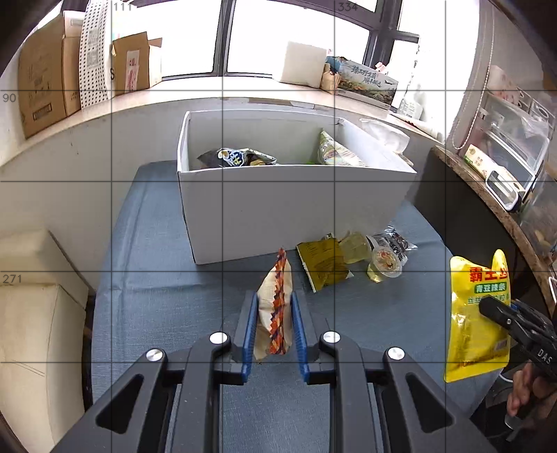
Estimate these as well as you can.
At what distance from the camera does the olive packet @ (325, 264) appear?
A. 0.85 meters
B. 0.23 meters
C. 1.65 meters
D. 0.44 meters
B
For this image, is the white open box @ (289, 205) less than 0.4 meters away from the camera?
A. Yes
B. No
A
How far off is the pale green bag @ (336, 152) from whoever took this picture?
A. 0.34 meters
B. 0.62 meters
A
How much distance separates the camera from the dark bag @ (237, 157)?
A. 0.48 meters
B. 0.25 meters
B
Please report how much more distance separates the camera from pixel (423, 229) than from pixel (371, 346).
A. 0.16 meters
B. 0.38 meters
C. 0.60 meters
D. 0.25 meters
A
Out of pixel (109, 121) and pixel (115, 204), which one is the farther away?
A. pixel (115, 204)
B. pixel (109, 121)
A
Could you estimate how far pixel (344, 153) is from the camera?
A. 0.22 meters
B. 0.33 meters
B
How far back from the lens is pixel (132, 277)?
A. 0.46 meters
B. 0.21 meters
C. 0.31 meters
B
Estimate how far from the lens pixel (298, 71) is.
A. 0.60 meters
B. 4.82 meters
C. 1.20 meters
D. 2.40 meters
A
